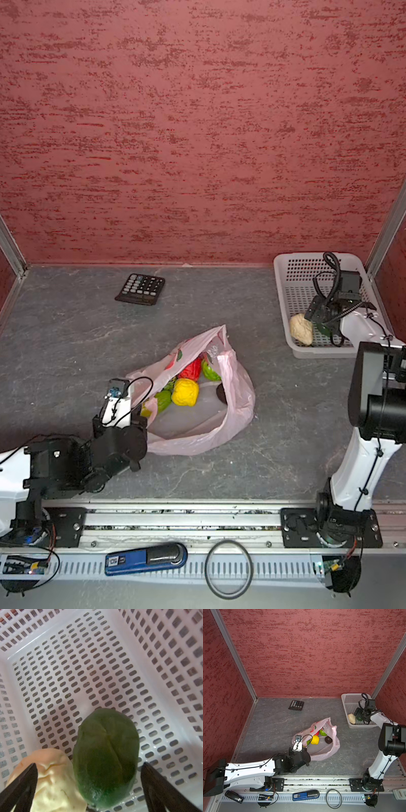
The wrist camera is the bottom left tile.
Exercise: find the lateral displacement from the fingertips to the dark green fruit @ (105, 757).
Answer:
right: 15 mm
